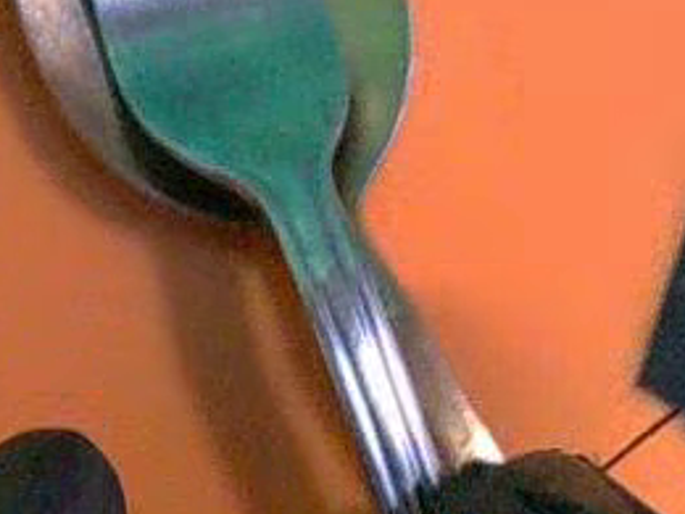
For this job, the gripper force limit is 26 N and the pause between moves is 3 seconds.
I'd like the distance from the camera to the fork located at 254,75. Answer in millimetres. Roughly is fine.

116 mm

Depth estimate for the point at 243,64, please. Answer in millimetres. Roughly is fine.

116 mm

How much distance separates the camera from the point at 243,199 (millimetres)? Roughly is fine.

114 mm

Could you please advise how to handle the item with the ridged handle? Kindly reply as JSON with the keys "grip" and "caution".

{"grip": "Hold it firmly by the handle", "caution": "The smooth, shiny metal may slip, so move it slowly and keep it steady"}

The fork located at 254,75 and the point at 507,425: distance (millimetres)? Roughly is fine.

46 mm

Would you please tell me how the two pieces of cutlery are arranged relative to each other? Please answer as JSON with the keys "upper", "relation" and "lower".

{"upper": "metal utensil with a green-tinted head and a ridged handle", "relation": "on top of", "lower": "spoon"}

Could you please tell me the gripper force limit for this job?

The gripper force limit is 26 N.

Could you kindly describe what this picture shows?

The picture shows two metal utensils, one lying over the other, above an orange surface, with dark shapes at the edges of the view.

